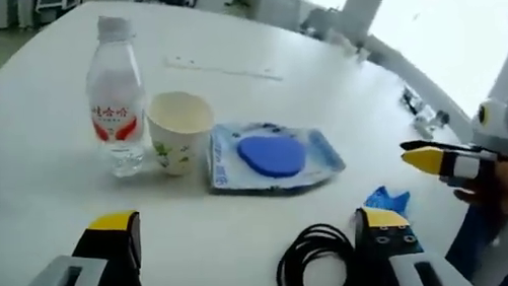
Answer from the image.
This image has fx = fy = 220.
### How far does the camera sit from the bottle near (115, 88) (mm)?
150 mm

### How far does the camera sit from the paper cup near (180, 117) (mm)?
243 mm

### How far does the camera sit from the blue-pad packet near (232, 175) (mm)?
262 mm

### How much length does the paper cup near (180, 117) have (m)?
0.096 m

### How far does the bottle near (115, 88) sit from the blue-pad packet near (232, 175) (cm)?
17.2 cm

